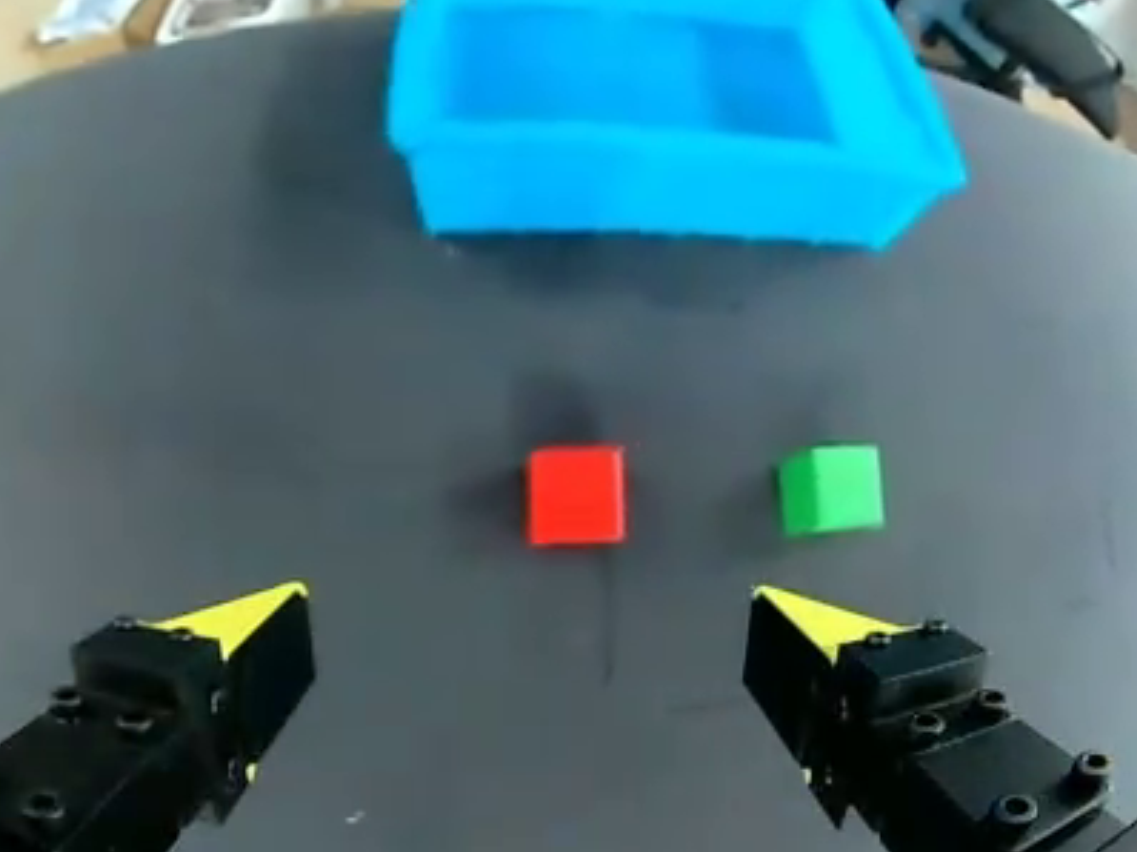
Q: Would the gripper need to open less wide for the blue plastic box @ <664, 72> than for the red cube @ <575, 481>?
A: no
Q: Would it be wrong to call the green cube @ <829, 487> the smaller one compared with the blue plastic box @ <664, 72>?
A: no
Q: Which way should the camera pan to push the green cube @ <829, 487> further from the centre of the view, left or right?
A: left
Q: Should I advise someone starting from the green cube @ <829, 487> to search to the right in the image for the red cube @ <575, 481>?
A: no
